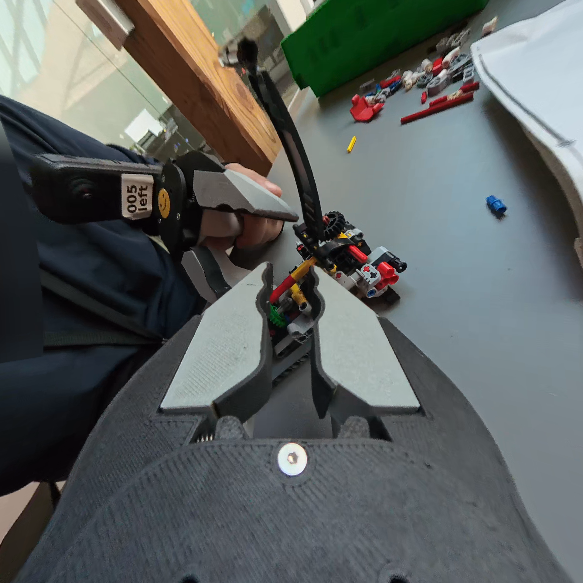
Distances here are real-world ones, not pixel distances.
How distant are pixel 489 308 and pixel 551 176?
91 mm

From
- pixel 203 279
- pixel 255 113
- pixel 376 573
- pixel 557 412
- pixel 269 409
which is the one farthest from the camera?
pixel 255 113

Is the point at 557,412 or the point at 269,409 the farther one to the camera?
the point at 269,409

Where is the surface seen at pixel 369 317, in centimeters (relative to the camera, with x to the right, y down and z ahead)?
(3.0, 1.0, 9.4)

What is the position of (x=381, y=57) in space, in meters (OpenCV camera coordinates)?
(0.135, -0.350, 0.366)

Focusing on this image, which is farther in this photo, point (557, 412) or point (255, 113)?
point (255, 113)

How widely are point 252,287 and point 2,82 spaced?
4092 millimetres

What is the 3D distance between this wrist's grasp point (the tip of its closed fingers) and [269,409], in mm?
99

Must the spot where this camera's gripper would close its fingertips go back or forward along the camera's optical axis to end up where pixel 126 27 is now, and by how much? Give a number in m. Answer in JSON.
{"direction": "forward", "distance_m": 0.521}

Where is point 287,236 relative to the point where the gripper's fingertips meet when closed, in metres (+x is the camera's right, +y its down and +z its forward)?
(-0.004, -0.047, 0.120)

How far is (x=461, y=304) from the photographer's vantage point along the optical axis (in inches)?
5.26

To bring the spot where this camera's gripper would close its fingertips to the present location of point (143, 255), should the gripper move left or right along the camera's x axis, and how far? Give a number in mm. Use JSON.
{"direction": "left", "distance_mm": 194}

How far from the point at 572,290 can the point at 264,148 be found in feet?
3.26

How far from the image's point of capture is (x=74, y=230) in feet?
0.97

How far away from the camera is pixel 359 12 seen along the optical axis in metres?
0.32

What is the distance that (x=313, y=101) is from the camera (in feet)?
1.58

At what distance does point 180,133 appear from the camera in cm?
312.0

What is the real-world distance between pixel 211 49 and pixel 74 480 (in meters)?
1.13

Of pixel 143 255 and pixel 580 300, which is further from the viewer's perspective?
pixel 143 255

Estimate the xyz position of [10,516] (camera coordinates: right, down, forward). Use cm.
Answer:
(-36.6, 29.4, 31.9)

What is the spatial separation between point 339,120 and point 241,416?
0.42 meters

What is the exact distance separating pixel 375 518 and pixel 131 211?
10.05 inches

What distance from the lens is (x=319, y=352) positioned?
3.11 inches

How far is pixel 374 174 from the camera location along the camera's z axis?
0.24m

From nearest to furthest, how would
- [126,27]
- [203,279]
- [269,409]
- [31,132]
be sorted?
[269,409] < [203,279] < [31,132] < [126,27]

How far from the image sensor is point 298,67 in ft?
1.36

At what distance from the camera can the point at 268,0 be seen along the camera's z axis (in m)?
2.74
